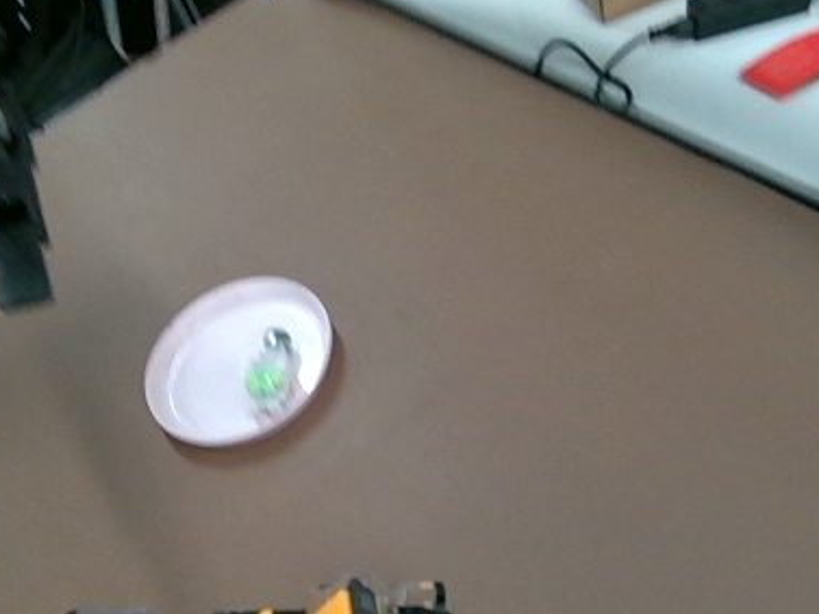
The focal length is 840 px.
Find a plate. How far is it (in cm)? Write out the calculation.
Location: (200, 361)
Endpoints: (151, 407), (326, 319)
Size in pixels = sqrt((326 - 151)^2 + (407 - 319)^2) = 196 px
True size: about 18.6 cm
Depth = focal length * true size / size in pixels = 840 * 18.6 / 196 = 79.7 cm
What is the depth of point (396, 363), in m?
0.751
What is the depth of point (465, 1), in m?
1.056
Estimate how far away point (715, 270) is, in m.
0.695
